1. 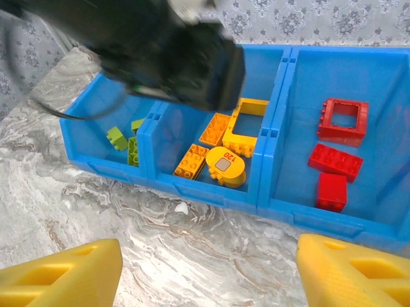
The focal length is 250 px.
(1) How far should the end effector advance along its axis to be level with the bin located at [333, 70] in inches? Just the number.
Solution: 12.2
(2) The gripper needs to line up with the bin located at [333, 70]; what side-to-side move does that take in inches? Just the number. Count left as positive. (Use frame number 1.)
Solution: -7.3
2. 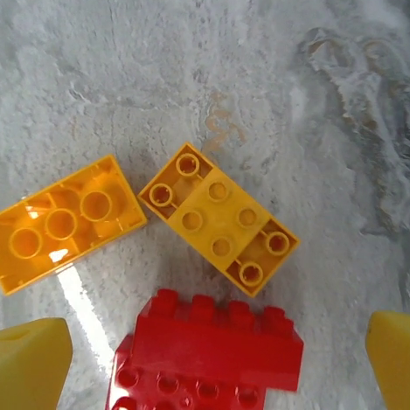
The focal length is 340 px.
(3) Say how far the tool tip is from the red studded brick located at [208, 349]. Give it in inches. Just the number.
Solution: 1.5
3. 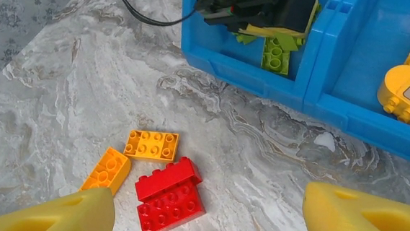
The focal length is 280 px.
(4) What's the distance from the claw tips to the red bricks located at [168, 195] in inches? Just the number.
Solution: 8.2
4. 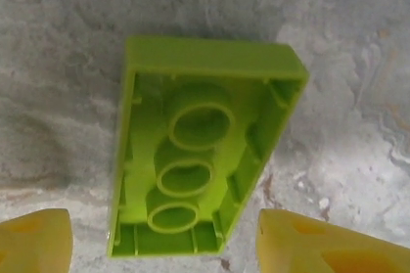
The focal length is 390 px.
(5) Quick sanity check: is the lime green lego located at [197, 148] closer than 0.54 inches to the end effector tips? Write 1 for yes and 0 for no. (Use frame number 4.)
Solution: 0
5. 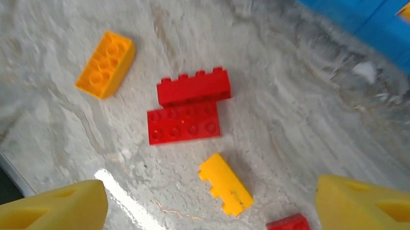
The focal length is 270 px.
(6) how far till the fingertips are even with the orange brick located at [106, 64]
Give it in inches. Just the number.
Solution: 6.9
